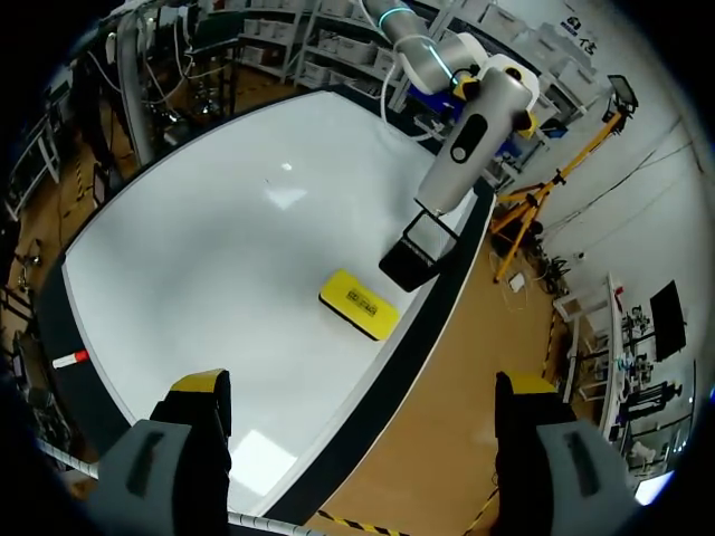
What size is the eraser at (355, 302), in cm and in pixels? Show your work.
True size ≈ 11.3 cm
Opposite edges: (326, 280), (392, 330)
Size in pixels = √((392 − 326)² + (330 − 280)²) = 83 px
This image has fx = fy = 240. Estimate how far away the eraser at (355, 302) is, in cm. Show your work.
Distance = focal length × true size / size in pixels = 240 × 11.3 / 83 = 32.7 cm
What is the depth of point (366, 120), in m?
0.572
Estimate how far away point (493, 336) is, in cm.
140.5
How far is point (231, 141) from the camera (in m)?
0.393
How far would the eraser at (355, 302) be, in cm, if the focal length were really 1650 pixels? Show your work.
Distance = focal length × true size / size in pixels = 1650 × 11.3 / 83 = 224.6 cm
